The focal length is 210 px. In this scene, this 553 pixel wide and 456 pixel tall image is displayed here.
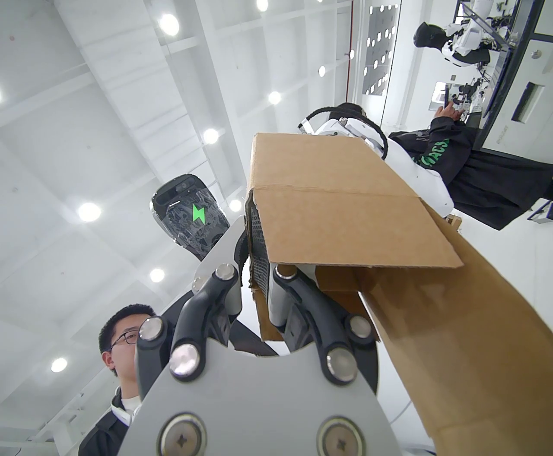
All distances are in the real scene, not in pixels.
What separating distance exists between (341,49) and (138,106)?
5.470 m

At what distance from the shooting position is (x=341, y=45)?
5063 mm

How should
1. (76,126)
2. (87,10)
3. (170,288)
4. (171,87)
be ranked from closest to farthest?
(87,10) < (76,126) < (171,87) < (170,288)

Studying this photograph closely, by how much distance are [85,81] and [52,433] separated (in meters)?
5.582

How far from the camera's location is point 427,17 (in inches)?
171.93

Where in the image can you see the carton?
(337, 207)

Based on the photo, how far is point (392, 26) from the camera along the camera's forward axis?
4.811 m

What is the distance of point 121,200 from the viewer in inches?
115.19

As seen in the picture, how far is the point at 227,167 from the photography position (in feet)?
13.410

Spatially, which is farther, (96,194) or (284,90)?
(284,90)

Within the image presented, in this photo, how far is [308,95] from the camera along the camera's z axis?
503.3cm

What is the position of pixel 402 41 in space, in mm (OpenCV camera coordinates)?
(3642, -4809, 4913)

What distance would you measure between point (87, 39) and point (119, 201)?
1878 mm

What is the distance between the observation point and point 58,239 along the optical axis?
8.422 feet

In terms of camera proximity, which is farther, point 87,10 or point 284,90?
point 284,90

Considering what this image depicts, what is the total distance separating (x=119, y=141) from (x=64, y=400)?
4.546 metres

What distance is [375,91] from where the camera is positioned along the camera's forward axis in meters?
5.977

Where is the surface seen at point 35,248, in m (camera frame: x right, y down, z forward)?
(-2.805, 0.294, 2.416)
